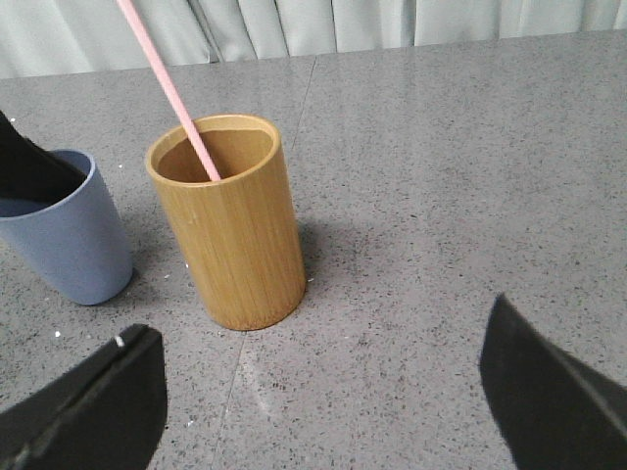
Prompt: If the arm must stay on the far side of the tan bamboo cylinder located at (233, 224) from the blue cup, which side of the tan bamboo cylinder located at (233, 224) should it be on, right or left?
[1] right
[2] left
Response: [1]

Prompt: With the origin at the blue cup and x increasing to the left in the image, is the tan bamboo cylinder located at (233, 224)'s x coordinate negative or positive?
[1] positive
[2] negative
Response: [2]

